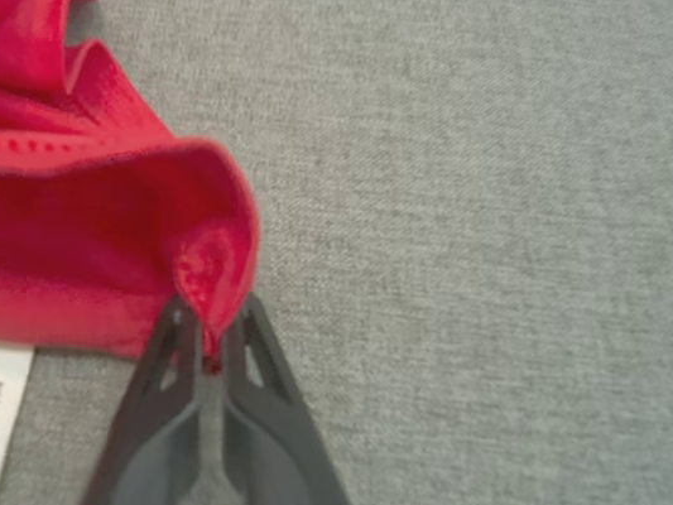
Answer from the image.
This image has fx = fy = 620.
Of the surface at <369, 390> and the surface at <464, 49>, which one is farther from the camera?
=> The surface at <464, 49>.
How far does the camera sit from the surface at <402, 236>? I need it in metres.
=> 0.131 metres.
The surface at <384, 460> — depth? I need it in metres.
=> 0.107 metres.
ok so the surface at <640, 479> and the surface at <663, 100>, which one is further away from the camera in this shot
=> The surface at <663, 100>.
